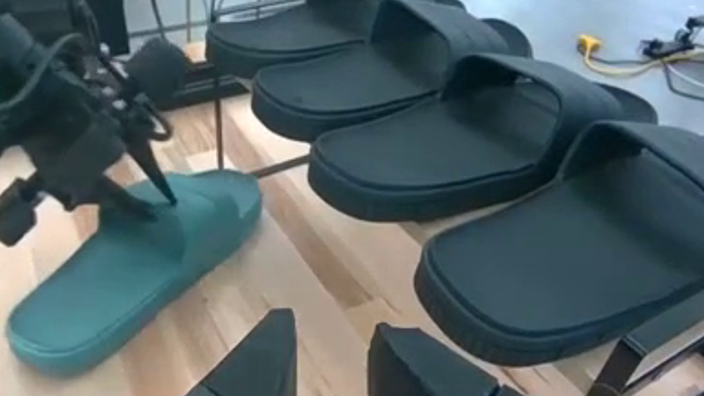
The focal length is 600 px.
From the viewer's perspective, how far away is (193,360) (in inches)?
17.03

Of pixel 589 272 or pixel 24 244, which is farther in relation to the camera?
pixel 24 244

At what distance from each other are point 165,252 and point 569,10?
333.8 cm

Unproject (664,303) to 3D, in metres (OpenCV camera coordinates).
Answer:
(0.137, 0.047, 0.280)

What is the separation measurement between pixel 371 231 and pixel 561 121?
250mm

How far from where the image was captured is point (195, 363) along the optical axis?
430 mm

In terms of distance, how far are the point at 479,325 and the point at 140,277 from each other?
0.991 ft

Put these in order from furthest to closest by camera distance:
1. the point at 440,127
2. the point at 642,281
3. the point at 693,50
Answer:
the point at 693,50, the point at 440,127, the point at 642,281

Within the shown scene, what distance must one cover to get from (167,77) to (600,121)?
27.0 cm

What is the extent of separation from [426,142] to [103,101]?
21.4 centimetres

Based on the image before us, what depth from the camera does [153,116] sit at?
1.381 feet

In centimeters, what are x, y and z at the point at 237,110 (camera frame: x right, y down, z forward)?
(-14.4, -10.8, 73.4)

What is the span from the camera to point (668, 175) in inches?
14.09

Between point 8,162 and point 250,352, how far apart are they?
64.5 cm

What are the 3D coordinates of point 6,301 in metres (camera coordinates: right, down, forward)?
(-0.287, 0.086, 0.457)

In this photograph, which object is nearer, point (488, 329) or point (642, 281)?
point (488, 329)

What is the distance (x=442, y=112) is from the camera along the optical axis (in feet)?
1.316

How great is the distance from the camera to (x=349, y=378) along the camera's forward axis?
435 millimetres

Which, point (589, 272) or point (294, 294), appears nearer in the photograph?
point (589, 272)

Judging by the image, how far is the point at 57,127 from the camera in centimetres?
34.6

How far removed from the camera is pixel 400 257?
1.786ft

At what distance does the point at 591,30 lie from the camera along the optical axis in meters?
3.157

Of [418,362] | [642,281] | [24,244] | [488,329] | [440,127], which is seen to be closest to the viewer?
[418,362]
